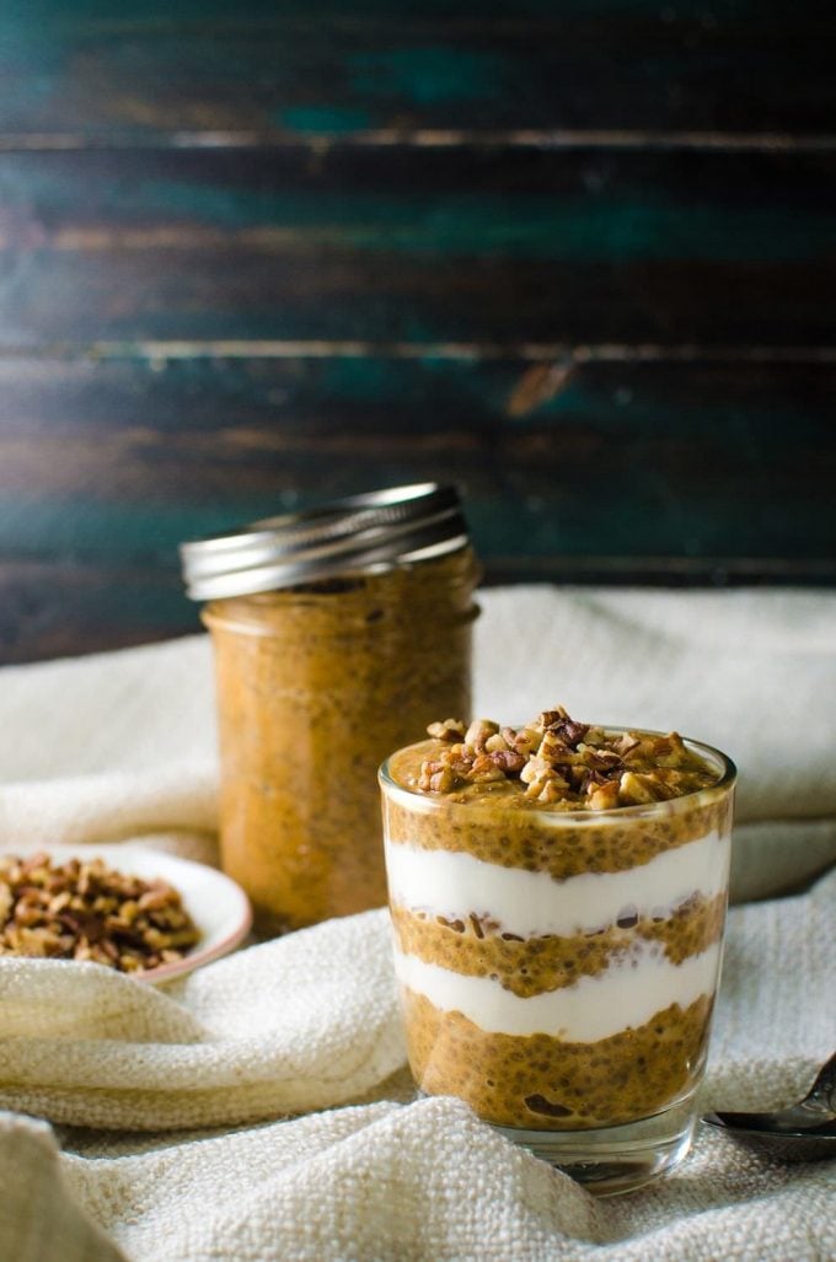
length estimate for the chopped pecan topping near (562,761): 2.6 in.
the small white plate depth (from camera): 27.3 in.
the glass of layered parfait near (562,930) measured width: 3.0 in.
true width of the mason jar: 3.0 in.
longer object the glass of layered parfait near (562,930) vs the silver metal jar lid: The glass of layered parfait.
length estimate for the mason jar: 5.2 in.
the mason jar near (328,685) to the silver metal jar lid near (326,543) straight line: 1.7 in.
